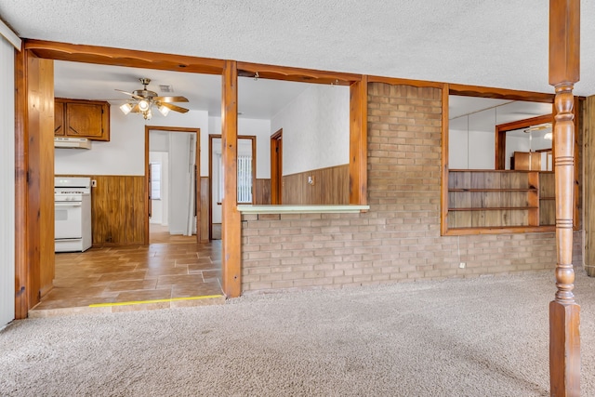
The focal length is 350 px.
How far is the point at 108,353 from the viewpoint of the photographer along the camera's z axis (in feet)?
7.06

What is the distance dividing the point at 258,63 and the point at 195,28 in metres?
0.82

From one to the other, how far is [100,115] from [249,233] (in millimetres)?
3980

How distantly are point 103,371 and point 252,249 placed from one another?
1611mm

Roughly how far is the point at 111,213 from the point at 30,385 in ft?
15.0

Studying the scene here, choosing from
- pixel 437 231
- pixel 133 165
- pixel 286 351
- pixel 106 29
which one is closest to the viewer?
pixel 286 351

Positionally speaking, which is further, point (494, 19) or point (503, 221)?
point (503, 221)

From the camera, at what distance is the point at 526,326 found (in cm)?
257

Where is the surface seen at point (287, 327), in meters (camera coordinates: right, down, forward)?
(-0.07, 0.95, 2.56)

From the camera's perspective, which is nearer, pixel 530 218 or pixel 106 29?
pixel 106 29

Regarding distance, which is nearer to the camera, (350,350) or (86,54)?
(350,350)

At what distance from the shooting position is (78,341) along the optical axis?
2316 millimetres

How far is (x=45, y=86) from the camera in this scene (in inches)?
121

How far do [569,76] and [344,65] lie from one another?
78.6 inches

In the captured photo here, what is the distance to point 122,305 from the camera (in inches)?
114

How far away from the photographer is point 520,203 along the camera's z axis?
4.40m

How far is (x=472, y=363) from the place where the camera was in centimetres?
203

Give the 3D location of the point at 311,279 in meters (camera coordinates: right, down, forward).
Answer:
(0.14, 0.81, 3.49)

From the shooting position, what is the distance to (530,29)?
2568 mm

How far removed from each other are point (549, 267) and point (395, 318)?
2800 mm

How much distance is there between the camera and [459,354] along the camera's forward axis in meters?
2.13

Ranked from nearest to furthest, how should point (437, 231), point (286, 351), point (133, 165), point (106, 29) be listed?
1. point (286, 351)
2. point (106, 29)
3. point (437, 231)
4. point (133, 165)

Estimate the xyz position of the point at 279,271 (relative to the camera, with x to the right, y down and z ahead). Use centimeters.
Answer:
(-18, 71, 340)
